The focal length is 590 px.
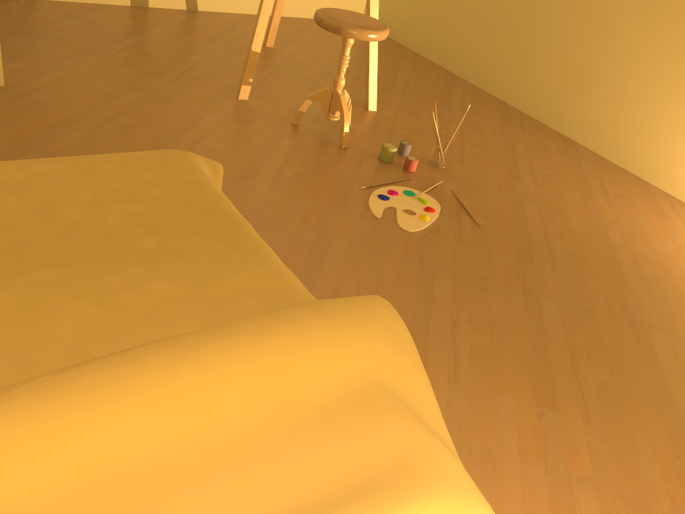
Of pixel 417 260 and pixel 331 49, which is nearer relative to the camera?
pixel 417 260

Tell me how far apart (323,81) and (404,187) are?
1294 mm

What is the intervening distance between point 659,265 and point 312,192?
1.53 meters

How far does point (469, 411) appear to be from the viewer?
62.8 inches

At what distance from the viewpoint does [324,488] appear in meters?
0.82

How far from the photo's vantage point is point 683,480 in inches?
61.4

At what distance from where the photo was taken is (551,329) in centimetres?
199

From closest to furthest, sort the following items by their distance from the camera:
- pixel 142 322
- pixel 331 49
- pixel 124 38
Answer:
pixel 142 322 < pixel 124 38 < pixel 331 49

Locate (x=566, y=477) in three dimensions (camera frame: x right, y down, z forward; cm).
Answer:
(56, 55, 148)

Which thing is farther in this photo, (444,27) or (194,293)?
(444,27)

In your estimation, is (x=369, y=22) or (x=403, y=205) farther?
(x=369, y=22)

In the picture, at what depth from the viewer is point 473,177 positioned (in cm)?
290

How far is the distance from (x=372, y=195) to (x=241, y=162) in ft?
1.87

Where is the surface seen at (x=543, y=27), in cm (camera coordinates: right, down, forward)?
(127, -146, 376)

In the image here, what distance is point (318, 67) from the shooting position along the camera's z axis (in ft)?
12.5

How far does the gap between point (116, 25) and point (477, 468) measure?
3.39 metres

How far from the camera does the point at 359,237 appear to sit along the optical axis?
221cm

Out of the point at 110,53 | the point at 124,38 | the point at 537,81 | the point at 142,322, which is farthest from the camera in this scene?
the point at 537,81

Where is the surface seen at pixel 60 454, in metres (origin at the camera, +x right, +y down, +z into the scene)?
(-0.35, 0.25, 0.74)

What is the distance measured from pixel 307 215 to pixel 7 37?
206 centimetres

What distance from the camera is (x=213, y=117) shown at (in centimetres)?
282

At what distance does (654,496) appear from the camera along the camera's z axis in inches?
58.8

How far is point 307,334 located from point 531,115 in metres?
3.41
